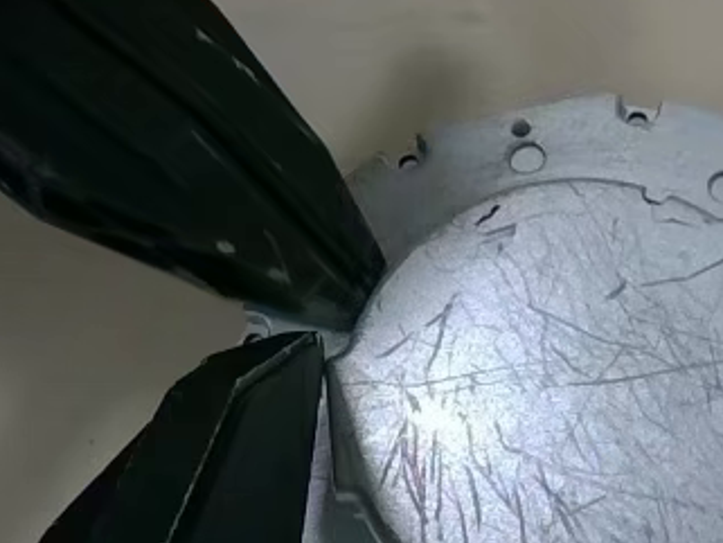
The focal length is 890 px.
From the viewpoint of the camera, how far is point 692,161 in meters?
0.10

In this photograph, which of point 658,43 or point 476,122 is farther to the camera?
point 658,43

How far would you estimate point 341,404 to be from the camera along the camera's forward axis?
0.338 feet

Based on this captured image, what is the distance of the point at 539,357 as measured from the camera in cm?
9.9

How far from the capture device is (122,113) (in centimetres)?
9.6

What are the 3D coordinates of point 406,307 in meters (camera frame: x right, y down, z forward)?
(0.006, 0.004, 0.105)

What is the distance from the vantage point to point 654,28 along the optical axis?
17.4 cm

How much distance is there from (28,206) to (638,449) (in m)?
0.07

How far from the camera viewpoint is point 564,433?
0.314 feet

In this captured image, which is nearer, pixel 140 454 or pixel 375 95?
pixel 140 454

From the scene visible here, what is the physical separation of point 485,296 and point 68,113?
49mm

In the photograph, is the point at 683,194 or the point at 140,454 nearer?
the point at 140,454

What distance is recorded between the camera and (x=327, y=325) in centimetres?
10.5

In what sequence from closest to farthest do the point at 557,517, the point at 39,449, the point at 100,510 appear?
1. the point at 100,510
2. the point at 557,517
3. the point at 39,449

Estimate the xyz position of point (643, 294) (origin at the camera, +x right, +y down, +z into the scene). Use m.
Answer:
(0.032, 0.003, 0.099)

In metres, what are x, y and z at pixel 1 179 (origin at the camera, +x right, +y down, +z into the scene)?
(-0.037, -0.010, 0.097)

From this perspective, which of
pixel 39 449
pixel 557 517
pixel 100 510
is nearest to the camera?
pixel 100 510

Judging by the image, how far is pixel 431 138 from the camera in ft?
0.38

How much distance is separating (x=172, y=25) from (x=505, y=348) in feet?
0.17

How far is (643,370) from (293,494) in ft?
0.13

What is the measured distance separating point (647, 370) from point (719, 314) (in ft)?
0.04

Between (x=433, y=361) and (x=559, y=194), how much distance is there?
0.03 metres

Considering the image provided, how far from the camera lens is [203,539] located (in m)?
0.07
